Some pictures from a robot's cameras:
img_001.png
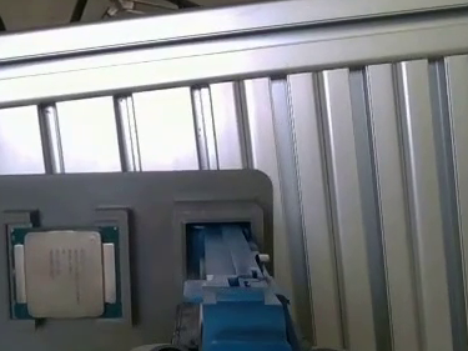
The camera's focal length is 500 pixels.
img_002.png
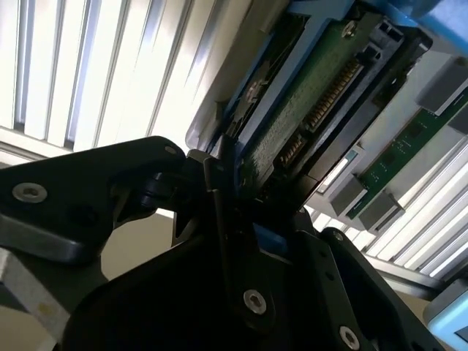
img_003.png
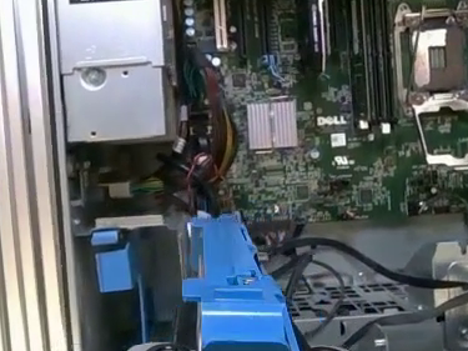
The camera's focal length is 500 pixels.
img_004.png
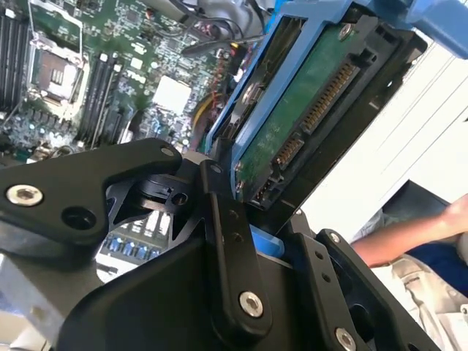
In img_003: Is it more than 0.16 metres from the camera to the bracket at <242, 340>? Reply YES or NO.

NO

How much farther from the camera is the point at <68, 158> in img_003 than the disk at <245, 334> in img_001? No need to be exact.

0.20 metres

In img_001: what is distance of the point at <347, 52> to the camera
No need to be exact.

approximately 0.26 metres

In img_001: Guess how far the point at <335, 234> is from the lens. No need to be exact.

approximately 0.26 metres

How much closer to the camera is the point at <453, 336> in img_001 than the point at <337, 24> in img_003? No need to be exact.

0.20 metres

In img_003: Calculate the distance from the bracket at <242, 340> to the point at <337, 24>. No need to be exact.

approximately 0.41 metres

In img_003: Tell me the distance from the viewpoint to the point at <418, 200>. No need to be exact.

approximately 0.48 metres

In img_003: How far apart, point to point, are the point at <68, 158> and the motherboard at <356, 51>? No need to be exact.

approximately 0.28 metres

